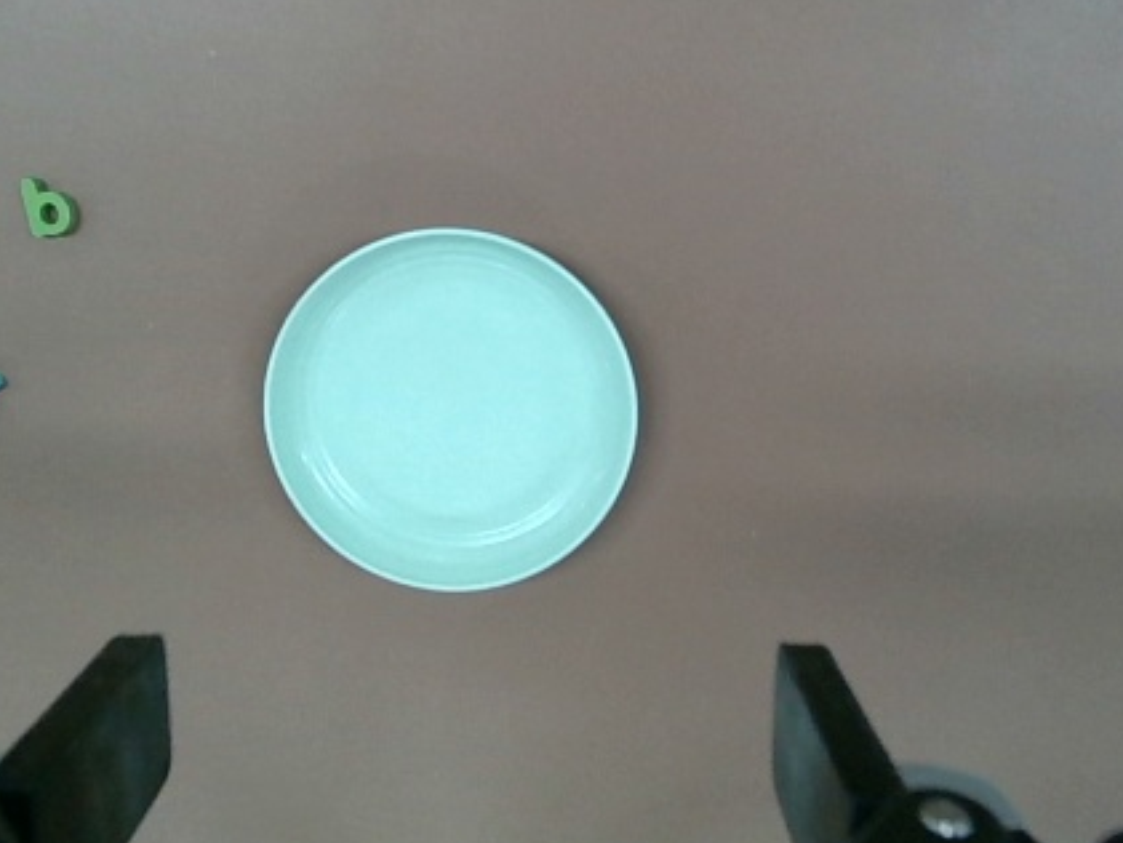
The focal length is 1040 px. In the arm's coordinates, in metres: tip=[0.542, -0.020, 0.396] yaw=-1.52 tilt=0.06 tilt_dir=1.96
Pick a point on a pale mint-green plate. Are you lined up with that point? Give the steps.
Pale mint-green plate: at (449, 393)
Going straight down, the gripper lands at: (562, 302)
Error right in the picture ≈ -0.063 m
Error up in the picture ≈ -0.051 m
Picture right, in the arm's axes = (cos(yaw), sin(yaw)) = (cos(-1.52), sin(-1.52)) = (0.051, -0.999)
Picture up, in the arm's axes = (-sin(yaw), cos(yaw)) = (0.999, 0.051)
Move = error right × picture right + error up × picture up = -0.063 × (0.051, -0.999) + (-0.051) × (0.999, 0.051) = (-0.054, 0.060) m
New position = tip + move = (0.542, -0.020) + (-0.054, 0.060) = (0.488, 0.040) m
Length of the move = √((-0.054)² + 0.060²) = 0.081 m
Lined up (within 0.02 m)? 0.081 ≥ 0.02, so no
